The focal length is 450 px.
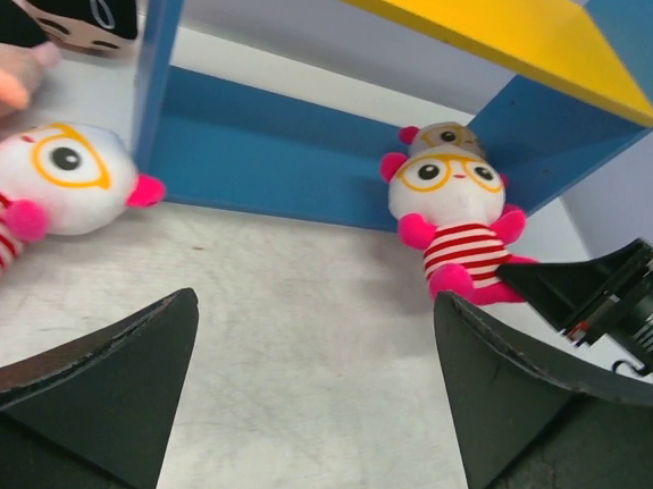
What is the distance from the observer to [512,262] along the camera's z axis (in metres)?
0.411

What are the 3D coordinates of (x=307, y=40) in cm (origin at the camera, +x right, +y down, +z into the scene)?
(-3.1, -32.5, 71.1)

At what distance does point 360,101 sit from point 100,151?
17.64 inches

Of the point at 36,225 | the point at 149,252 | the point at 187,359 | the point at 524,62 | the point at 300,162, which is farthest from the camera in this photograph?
the point at 300,162

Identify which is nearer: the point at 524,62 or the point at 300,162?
the point at 524,62

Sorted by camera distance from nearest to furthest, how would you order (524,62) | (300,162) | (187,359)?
(187,359), (524,62), (300,162)

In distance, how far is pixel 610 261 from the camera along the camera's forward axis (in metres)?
0.356

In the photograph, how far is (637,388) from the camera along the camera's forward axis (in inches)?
2.80

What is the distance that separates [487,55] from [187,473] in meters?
0.413

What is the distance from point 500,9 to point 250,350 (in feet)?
1.297

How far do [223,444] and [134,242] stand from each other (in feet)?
0.668

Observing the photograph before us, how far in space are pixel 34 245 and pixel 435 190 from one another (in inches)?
14.58

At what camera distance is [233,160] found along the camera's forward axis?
519 millimetres

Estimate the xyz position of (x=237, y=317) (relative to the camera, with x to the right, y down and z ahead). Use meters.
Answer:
(-0.087, 0.071, 0.438)

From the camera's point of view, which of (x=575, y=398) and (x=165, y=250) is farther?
(x=165, y=250)

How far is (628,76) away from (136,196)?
53.8 cm

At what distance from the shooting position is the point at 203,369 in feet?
1.305

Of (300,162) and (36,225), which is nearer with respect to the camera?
(36,225)

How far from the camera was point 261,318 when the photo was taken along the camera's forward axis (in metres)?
0.448

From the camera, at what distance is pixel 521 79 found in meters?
0.635

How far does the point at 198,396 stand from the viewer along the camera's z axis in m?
0.383

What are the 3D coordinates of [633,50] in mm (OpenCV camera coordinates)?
(351, -222, 501)

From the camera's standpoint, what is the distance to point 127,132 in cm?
48.5
